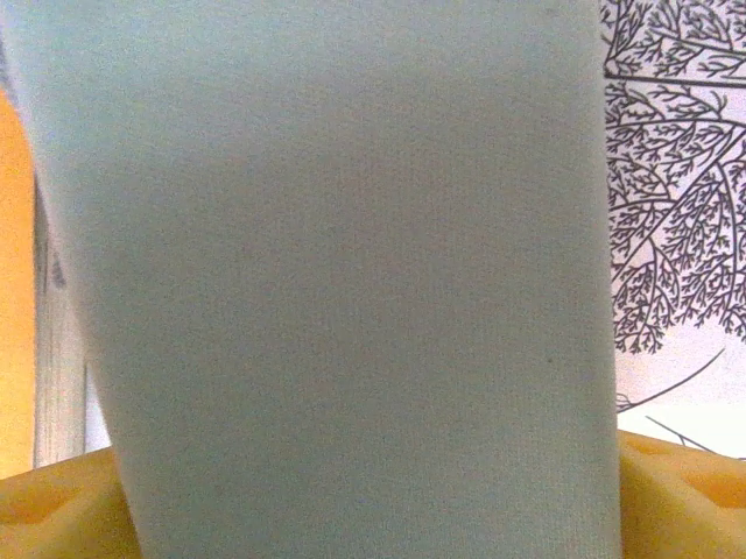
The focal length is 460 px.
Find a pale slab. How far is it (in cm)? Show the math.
Position in the image: (350, 256)
Edge pixels: (67, 279), (609, 279)
Size in pixels = 609 - 67 = 542 px
Actual size ≈ 6.8 cm
Depth = focal length · actual size / size in pixels = 460 · 6.8 / 542 = 5.8 cm
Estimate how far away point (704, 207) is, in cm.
9.4
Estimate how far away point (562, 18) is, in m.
0.052
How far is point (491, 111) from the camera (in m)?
0.053
